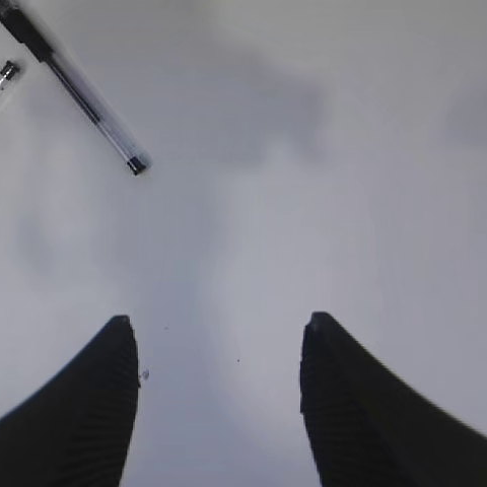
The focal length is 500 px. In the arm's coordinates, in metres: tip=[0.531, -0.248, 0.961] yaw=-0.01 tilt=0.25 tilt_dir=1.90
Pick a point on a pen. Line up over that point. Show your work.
Pen: pixel (107, 124)
Going straight down, the gripper lands at: (235, 213)
Error right in the image ≈ -0.075 m
Error up in the image ≈ 0.051 m
Image right, in the arm's axes = (cos(yaw), sin(yaw)) = (cos(-0.01), sin(-0.01)) = (1.000, -0.010)
Image up, in the arm's axes = (-sin(yaw), cos(yaw)) = (0.010, 1.000)
Move = error right * image right + error up * image up = -0.075 * (1.000, -0.010) + 0.051 * (0.010, 1.000) = (-0.074, 0.052) m
New position = tip + move = (0.531, -0.248) + (-0.074, 0.052) = (0.457, -0.196) m
Length of the move = sqrt((-0.074)^2 + 0.052^2) = 0.090 m
Lined up to begin with (within 0.02 m)? 0.090 >= 0.02, so no
